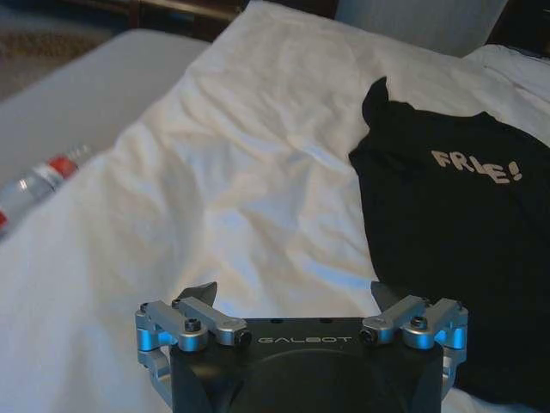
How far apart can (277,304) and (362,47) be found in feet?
3.706

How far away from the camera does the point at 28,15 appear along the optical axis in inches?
102.66

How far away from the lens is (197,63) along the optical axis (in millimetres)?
851

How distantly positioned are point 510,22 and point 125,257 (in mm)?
3814

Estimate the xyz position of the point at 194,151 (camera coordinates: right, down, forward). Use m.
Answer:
(-0.113, -0.083, 0.470)

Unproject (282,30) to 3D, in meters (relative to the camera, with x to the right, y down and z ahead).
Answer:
(0.023, -0.628, 1.172)

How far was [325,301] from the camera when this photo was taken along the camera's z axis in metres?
0.320

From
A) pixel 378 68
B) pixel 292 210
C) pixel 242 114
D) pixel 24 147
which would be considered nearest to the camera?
pixel 292 210

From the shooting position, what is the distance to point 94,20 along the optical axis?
2.840 metres

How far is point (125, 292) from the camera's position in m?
0.276

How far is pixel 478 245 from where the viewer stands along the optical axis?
42.7 centimetres

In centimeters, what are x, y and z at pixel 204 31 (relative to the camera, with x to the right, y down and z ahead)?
(-59.6, -151.2, 283.5)

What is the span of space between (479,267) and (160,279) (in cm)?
35.2

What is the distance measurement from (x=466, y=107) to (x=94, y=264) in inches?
36.52

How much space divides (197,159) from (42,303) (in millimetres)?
266

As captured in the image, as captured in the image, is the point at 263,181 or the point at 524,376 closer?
the point at 524,376

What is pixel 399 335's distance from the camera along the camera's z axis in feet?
0.470

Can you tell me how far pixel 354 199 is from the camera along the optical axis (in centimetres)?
44.4

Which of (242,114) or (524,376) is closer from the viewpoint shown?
(524,376)

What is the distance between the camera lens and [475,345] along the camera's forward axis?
29.4 cm

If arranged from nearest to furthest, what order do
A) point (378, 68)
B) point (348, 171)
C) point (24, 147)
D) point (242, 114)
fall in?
point (348, 171)
point (242, 114)
point (24, 147)
point (378, 68)

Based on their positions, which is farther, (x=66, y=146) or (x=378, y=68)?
(x=378, y=68)

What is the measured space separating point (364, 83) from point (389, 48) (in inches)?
21.37
